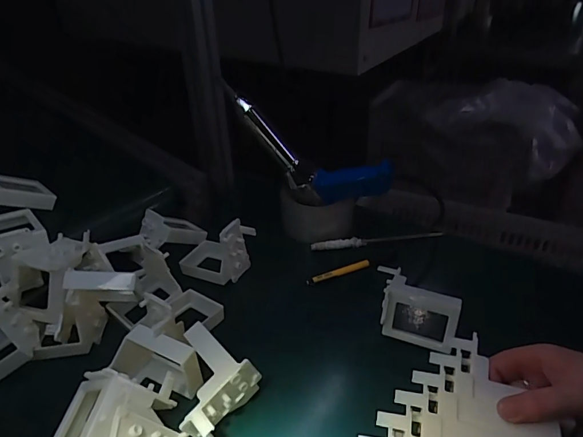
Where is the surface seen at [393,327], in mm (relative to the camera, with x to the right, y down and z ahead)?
(110, 117, 446)

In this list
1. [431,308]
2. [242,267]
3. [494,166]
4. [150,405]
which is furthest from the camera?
[494,166]

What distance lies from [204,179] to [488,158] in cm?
104.4

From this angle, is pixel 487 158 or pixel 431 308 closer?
pixel 431 308

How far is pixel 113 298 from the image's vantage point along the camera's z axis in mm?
483

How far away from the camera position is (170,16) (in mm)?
564

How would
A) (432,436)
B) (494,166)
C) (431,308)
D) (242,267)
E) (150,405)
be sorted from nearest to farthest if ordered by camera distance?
(432,436) → (150,405) → (431,308) → (242,267) → (494,166)

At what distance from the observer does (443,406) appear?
0.330m

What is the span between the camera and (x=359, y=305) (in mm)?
510

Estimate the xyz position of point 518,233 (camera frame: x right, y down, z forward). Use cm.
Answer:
(49.2, 3.3, 89.8)

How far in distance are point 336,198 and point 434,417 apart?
311 millimetres

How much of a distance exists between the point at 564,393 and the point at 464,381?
0.229 feet

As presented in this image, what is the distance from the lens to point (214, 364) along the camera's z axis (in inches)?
14.69

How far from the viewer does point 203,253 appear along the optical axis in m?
0.580

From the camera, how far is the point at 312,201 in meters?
0.585

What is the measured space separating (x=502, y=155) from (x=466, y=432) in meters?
1.207

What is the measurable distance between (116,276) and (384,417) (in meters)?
0.300

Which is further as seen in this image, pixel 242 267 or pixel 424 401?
pixel 242 267

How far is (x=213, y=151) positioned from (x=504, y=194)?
1.099m

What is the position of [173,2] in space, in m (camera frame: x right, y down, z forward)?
(-0.158, -0.289, 0.555)

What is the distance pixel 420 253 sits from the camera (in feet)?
1.833

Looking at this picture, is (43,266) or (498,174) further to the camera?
(498,174)

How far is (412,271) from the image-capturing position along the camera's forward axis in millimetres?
545
